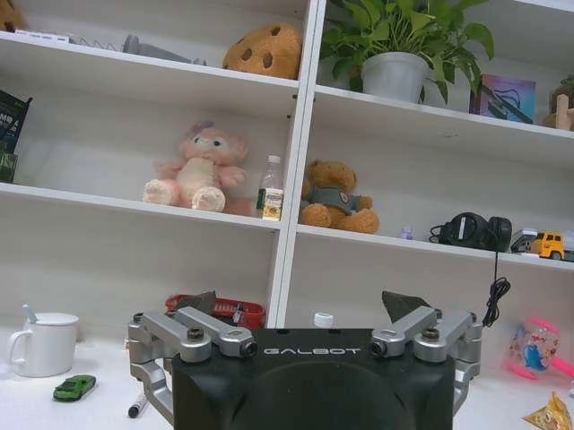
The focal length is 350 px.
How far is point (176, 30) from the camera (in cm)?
104.2
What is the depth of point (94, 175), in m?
1.000
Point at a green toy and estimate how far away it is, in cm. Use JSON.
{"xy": [74, 387], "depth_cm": 55.4}
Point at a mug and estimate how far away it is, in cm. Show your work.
Pixel: (44, 344)
Endpoints: (36, 377), (47, 312)
Span in the image = √((47 - 36)² + (377 - 312)²) = 66 px
Real span ≈ 11.1 cm
Distance = focal length × real span / span in the image = 350 × 11.1 / 66 = 58.9 cm
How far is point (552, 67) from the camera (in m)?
1.139
